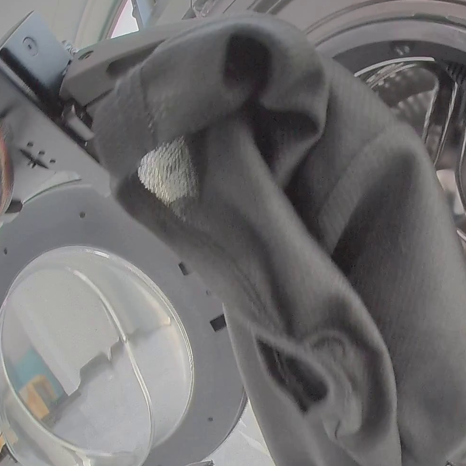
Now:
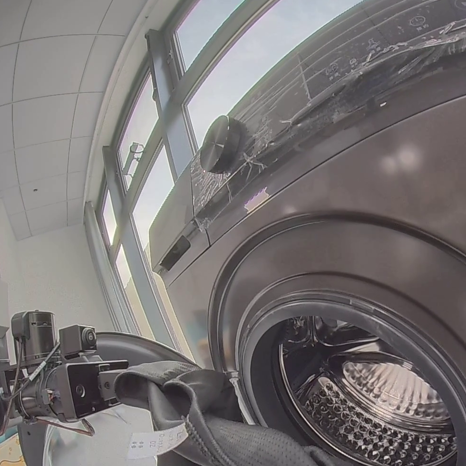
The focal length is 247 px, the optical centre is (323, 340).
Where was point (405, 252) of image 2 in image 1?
out of view
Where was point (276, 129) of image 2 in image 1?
out of view
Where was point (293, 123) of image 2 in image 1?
out of view
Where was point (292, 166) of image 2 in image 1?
out of view
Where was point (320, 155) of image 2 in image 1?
out of view
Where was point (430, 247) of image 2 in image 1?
out of view
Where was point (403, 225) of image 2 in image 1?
out of view
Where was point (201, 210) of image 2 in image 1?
out of view
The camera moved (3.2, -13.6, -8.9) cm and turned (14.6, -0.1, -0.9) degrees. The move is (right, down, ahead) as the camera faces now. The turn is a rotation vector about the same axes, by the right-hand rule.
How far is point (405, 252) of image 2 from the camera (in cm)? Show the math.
Same point in image 1: out of view, so can't triangulate
Depth by eye ~ 16.2 cm
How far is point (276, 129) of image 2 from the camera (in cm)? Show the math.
Same point in image 1: out of view, so can't triangulate
Depth by eye ~ 15.9 cm
